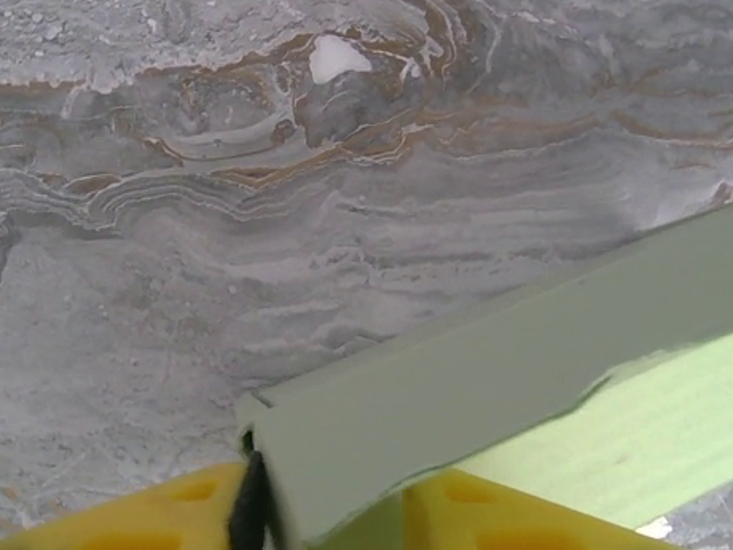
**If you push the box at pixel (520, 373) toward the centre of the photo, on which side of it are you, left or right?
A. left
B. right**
B

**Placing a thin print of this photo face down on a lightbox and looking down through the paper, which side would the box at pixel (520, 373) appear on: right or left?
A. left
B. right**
A

